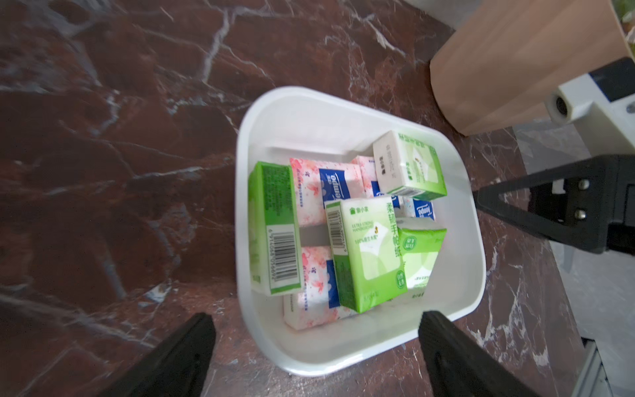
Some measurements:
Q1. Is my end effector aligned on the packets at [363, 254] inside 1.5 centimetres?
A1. no

